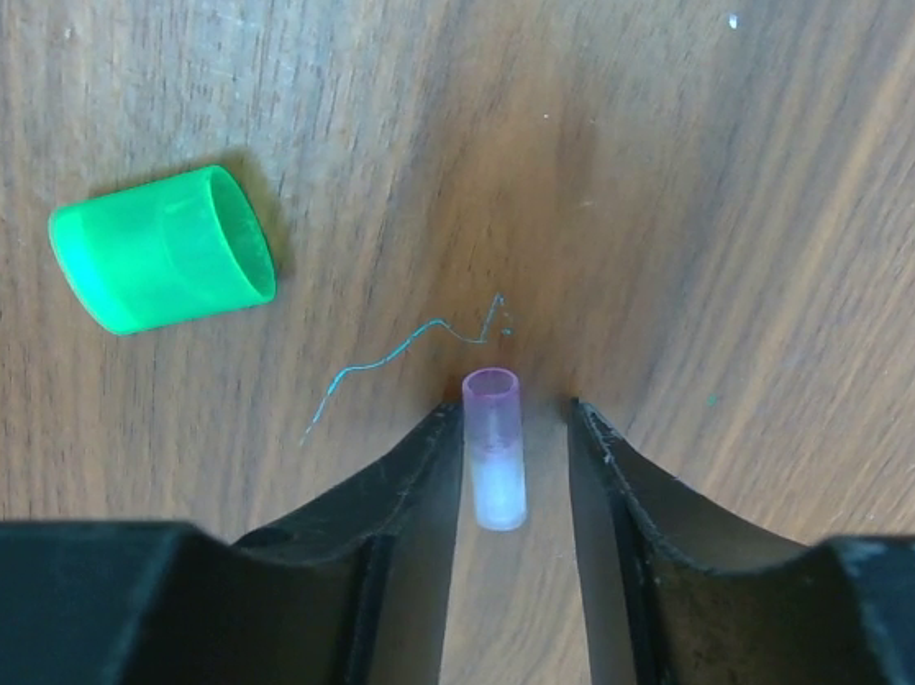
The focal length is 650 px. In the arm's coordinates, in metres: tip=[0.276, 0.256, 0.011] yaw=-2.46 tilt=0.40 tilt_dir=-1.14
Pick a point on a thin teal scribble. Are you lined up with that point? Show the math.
Thin teal scribble: at (400, 349)
Where the gripper would land: (510, 412)
Gap right in the picture ≈ -0.023 m
Gap up in the picture ≈ 0.016 m
Picture right, in the arm's axes = (cos(yaw), sin(yaw)) = (cos(-2.46), sin(-2.46)) = (-0.777, -0.630)
Picture up, in the arm's axes = (-sin(yaw), cos(yaw)) = (0.630, -0.777)
Move = gap right × picture right + gap up × picture up = -0.023 × (-0.777, -0.630) + 0.016 × (0.630, -0.777) = (0.028, 0.002) m
Target = tip + move = (0.276, 0.256) + (0.028, 0.002) = (0.304, 0.258) m
Distance to move = √(0.028² + 0.002²) = 0.028 m
Lined up (within 0.02 m)? 0.028 ≥ 0.02, so no
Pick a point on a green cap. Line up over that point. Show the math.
Green cap: at (163, 249)
Where the gripper would land: (510, 412)
Gap right in the picture ≈ -0.062 m
Gap up in the picture ≈ 0.046 m
Picture right, in the arm's axes = (cos(yaw), sin(yaw)) = (cos(-2.46), sin(-2.46)) = (-0.777, -0.630)
Picture up, in the arm's axes = (-sin(yaw), cos(yaw)) = (0.630, -0.777)
Move = gap right × picture right + gap up × picture up = -0.062 × (-0.777, -0.630) + 0.046 × (0.630, -0.777) = (0.077, 0.003) m
Target = tip + move = (0.276, 0.256) + (0.077, 0.003) = (0.353, 0.259) m
Distance to move = √(0.077² + 0.003²) = 0.077 m
Already lined up (within 0.02 m)? 0.077 ≥ 0.02, so no
